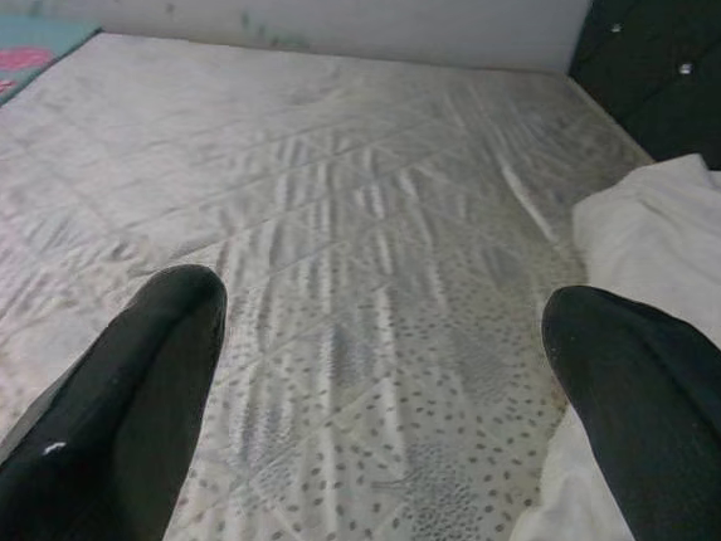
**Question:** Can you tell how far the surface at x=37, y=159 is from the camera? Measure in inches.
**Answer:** 31.0 in

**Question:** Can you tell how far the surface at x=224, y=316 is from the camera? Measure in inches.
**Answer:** 4.1 in

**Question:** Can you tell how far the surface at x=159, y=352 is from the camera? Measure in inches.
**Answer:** 2.8 in

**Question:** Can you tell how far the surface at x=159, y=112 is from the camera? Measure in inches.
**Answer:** 37.5 in

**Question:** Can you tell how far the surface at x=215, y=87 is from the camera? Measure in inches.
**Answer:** 42.0 in

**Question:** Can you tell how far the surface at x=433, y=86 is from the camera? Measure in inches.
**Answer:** 47.5 in

